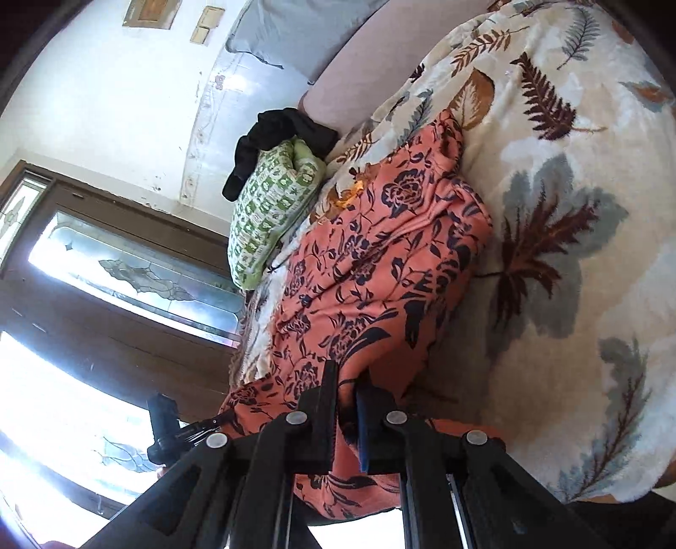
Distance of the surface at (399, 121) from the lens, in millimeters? 413
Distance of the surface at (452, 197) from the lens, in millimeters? 220
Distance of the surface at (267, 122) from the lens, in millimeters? 629
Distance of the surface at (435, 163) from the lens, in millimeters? 234
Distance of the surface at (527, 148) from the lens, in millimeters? 173
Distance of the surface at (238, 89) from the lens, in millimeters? 685
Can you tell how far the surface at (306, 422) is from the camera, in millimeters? 76
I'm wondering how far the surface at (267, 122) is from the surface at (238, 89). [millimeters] 313
